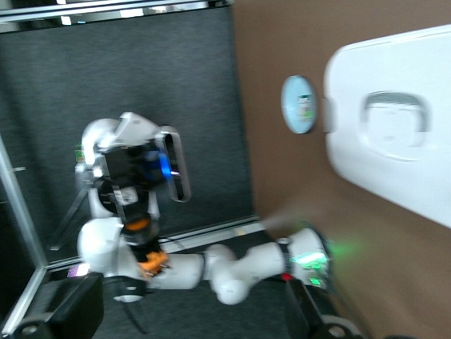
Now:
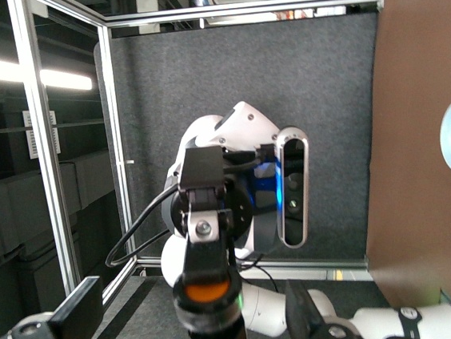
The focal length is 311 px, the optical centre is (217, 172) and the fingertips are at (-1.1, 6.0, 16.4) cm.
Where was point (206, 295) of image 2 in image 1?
[137, 226]
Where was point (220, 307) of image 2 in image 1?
[146, 229]
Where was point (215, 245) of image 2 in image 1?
[136, 204]
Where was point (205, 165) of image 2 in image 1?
[120, 162]
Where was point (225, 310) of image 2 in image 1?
[149, 230]
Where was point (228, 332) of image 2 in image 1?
[151, 242]
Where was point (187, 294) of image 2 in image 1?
[127, 228]
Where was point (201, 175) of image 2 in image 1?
[118, 168]
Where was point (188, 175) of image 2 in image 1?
[111, 169]
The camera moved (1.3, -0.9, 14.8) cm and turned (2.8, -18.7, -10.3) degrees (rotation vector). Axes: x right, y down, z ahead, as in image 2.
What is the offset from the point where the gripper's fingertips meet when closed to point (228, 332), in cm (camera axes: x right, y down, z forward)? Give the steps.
Same point in image 1: (151, 242)
Lens distortion: small
Without the rotation = (151, 242) rotated by (-2.8, 18.7, 10.3) degrees = (240, 253)
Parallax in y = 253 − 332 = -79 px
Pixels from centre = 253 − 172 = 81 px
Depth = (focal length × move down − pixels from centre × move ahead) ÷ parallax = (311 × (-0.9) − 81 × 14.8) ÷ (-79) = (-279.9 − 1198.8) ÷ (-79) = -1478.7 ÷ (-79) = 18.7 cm
Right of the camera = (x − centre x) × depth ÷ focal length = (228 − 217) × 18.7 ÷ 311 = 0.7 cm
Down from the camera = (y − centre y) × depth ÷ focal length = (332 − 172) × 18.7 ÷ 311 = 9.6 cm
Offset = (right, down, depth) − fingertips = (0.7, 9.6, 18.7) − (-1.1, 6.0, 16.4) = (1.8, 3.6, 2.3) cm
If I closed now, would that point be between the fingertips? no
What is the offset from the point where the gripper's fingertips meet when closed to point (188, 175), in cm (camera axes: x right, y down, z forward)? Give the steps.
Same point in image 1: (111, 169)
Lens distortion: too large to triangulate
Depth by eye ≈ 21.7 cm
Right of the camera = (x − centre x) × depth ÷ focal length = (188 − 217) × 21.7 ÷ 311 = -2.0 cm
Down from the camera = (y − centre y) × depth ÷ focal length = (175 − 172) × 21.7 ÷ 311 = 0.2 cm
Offset = (right, down, depth) − fingertips = (-2.0, 0.2, 21.7) − (-1.1, 6.0, 16.4) = (-0.9, -5.8, 5.3) cm
If I closed now, would that point be between the fingertips? no
